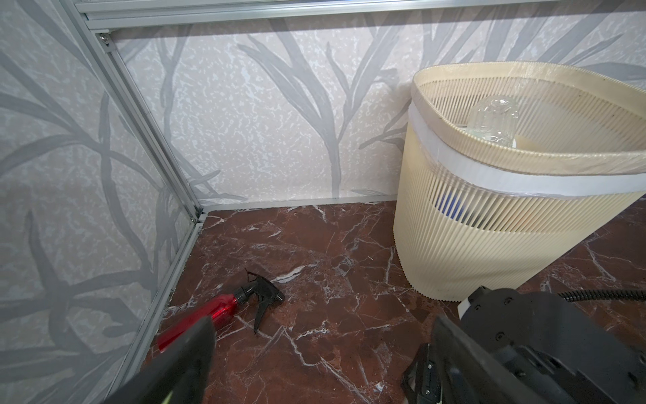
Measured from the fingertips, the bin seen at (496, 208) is 0.235 m away.
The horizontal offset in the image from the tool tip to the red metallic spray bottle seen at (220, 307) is 0.165 m to the left.
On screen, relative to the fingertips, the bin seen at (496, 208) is higher.
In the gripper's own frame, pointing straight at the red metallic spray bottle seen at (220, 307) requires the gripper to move down.
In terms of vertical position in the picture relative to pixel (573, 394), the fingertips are further up.
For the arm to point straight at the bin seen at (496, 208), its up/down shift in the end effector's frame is 0.023 m down.
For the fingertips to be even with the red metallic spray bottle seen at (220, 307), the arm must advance 0.204 m.
